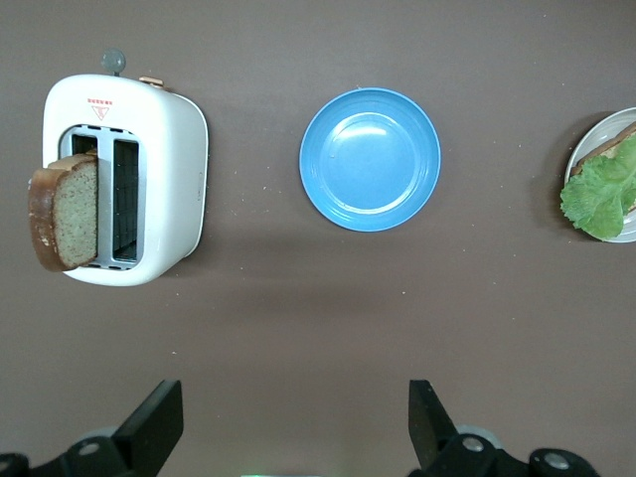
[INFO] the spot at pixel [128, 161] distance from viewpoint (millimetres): 419
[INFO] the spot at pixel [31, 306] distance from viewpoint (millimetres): 590
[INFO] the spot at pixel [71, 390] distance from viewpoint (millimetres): 625
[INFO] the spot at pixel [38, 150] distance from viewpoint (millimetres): 538
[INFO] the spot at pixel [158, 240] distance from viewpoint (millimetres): 416
